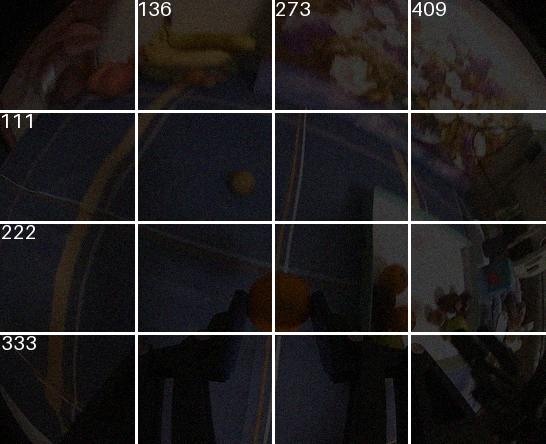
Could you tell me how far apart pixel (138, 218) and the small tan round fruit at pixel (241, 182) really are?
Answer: About 0.110 m
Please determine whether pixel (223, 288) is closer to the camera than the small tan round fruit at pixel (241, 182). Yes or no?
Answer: Yes
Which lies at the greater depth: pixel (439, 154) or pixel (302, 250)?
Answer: Pixel (439, 154)
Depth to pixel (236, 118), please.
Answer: About 0.256 m
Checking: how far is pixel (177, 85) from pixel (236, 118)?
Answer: About 0.158 m
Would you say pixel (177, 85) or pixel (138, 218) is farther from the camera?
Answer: Pixel (177, 85)
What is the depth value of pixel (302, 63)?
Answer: About 0.250 m
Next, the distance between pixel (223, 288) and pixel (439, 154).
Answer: About 0.504 m
